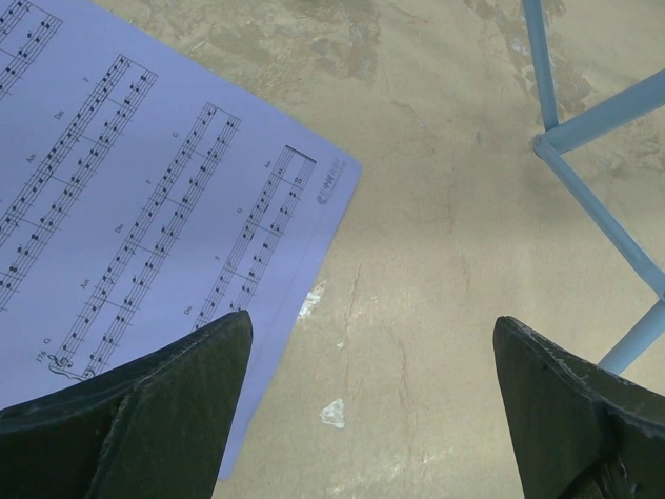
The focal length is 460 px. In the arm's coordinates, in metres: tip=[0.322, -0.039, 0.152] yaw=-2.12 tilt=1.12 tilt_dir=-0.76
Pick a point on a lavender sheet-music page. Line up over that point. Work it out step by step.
Lavender sheet-music page: at (144, 198)
Where the gripper would land: (282, 338)
Offset right in the image ≈ -0.083 m
Offset up in the image ≈ 0.075 m
Image right, in the arm's axes = (cos(yaw), sin(yaw)) = (cos(-2.12), sin(-2.12)) = (-0.522, -0.853)
Image up, in the arm's axes = (-sin(yaw), cos(yaw)) = (0.853, -0.522)
Move = offset right × image right + offset up × image up = -0.083 × (-0.522, -0.853) + 0.075 × (0.853, -0.522) = (0.107, 0.032) m
New position = tip + move = (0.322, -0.039) + (0.107, 0.032) = (0.429, -0.007) m
Distance to move = √(0.107² + 0.032²) = 0.112 m
Lined up already (within 0.02 m)? 0.112 ≥ 0.02, so no
